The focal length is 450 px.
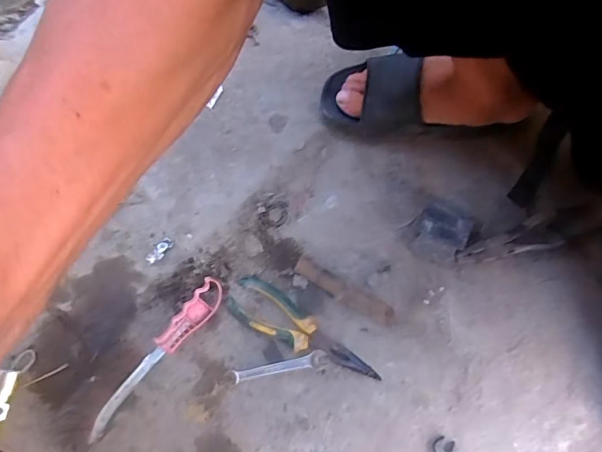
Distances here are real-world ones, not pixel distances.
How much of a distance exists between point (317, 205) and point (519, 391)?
0.326m

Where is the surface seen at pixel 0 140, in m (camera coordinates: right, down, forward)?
(-0.108, -0.031, 0.162)

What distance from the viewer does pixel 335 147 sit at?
614mm

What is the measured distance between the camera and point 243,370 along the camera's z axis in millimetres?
523

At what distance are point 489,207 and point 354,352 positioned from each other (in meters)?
0.254

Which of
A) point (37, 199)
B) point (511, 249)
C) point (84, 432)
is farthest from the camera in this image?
point (511, 249)

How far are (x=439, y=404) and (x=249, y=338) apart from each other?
0.763ft

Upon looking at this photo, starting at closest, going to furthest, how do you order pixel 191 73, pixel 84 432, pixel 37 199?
pixel 37 199
pixel 191 73
pixel 84 432

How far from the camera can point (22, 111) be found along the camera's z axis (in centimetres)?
16.9

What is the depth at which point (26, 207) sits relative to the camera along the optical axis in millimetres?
163

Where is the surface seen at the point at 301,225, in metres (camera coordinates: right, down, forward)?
(0.001, -0.001, 0.582)

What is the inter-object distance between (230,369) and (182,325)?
0.247 ft

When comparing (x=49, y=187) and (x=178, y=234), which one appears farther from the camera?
(x=178, y=234)

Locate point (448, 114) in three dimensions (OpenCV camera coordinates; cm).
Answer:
(18.5, -13.9, 56.4)

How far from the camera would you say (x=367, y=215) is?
58.6 cm

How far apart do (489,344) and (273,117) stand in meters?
0.402

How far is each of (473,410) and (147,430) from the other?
14.57 inches

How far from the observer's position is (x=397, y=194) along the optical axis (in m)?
0.596

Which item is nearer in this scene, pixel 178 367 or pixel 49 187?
pixel 49 187

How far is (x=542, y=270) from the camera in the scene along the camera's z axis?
22.26 inches

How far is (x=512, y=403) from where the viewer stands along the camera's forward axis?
0.519 metres

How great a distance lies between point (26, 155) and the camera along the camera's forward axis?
16.4 cm

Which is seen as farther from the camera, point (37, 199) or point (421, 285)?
point (421, 285)
